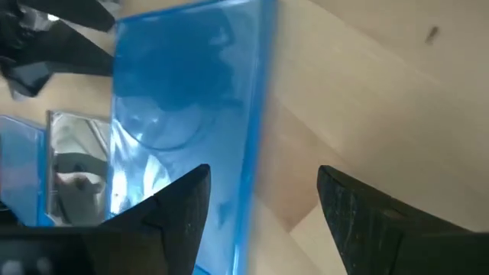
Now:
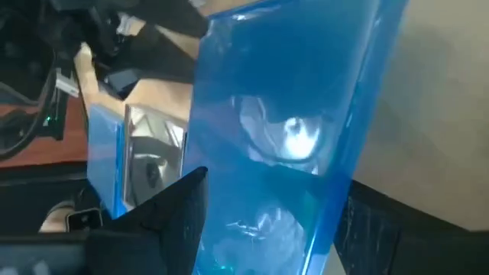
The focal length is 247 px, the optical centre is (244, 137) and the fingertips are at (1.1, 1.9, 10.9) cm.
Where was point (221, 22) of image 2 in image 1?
[130, 26]
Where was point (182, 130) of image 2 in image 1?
[108, 125]
